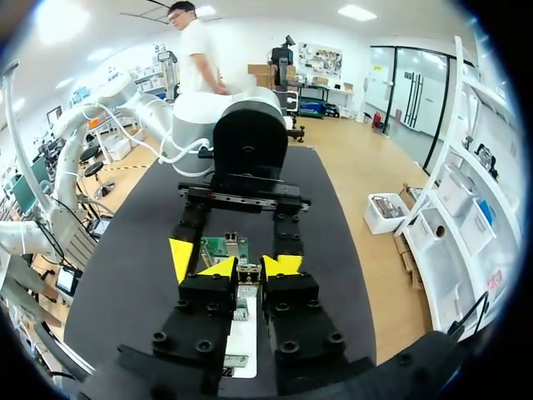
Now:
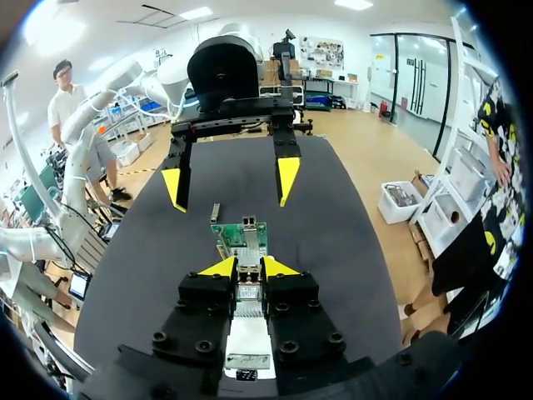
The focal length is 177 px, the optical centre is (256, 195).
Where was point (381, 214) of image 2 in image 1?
[367, 224]
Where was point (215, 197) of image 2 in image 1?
hidden
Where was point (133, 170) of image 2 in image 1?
[123, 165]
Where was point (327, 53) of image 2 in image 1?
[325, 61]
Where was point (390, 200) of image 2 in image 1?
[376, 211]
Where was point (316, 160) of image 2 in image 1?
[303, 171]
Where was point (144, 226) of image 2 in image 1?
[134, 227]
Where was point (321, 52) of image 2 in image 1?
[319, 59]
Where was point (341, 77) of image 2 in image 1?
[337, 86]
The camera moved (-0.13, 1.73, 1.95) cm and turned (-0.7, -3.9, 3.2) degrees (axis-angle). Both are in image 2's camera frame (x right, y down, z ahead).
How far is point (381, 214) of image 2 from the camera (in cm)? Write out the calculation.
Match in image 1: (367, 224)
Lens distortion: too large to triangulate
Estimated depth ≈ 120.1 cm
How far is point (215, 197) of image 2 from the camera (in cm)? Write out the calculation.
Match in image 1: hidden, so can't triangulate
Estimated depth ≈ 46.2 cm
